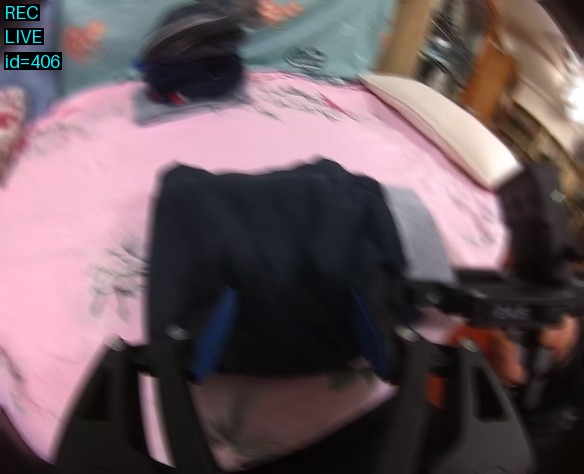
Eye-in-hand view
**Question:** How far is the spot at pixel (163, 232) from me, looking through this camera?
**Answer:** ~13.5 cm.

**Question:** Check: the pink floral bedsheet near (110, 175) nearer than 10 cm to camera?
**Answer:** No.

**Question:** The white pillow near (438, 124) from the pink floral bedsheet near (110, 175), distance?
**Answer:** ~77.8 cm.

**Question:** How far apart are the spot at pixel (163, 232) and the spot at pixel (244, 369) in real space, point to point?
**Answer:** ~10.3 cm.

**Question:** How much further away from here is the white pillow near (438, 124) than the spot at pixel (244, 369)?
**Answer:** ~39.3 cm.

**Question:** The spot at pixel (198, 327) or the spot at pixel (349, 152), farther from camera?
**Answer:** The spot at pixel (349, 152).

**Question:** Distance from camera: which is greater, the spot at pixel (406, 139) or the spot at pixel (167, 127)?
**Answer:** The spot at pixel (406, 139).

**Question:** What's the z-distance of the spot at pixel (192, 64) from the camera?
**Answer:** ~29.1 cm.

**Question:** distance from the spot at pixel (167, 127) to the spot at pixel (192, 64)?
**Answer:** ~12.7 cm.

